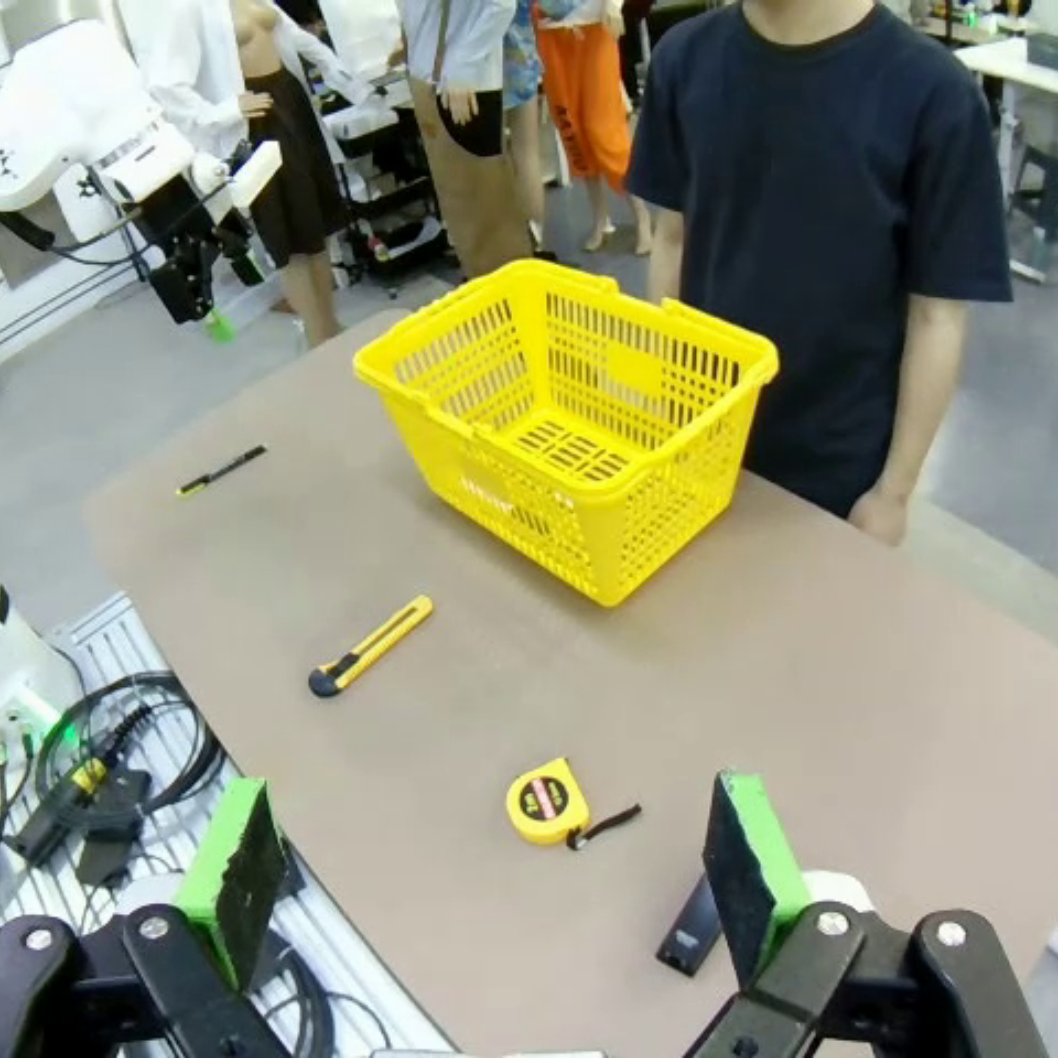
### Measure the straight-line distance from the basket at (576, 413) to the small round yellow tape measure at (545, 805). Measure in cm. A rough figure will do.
about 49 cm

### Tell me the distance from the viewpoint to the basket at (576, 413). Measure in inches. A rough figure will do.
about 37 in

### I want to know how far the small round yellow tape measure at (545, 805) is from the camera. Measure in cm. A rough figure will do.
about 60 cm

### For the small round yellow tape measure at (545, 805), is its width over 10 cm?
no

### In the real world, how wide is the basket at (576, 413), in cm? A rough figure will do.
about 37 cm

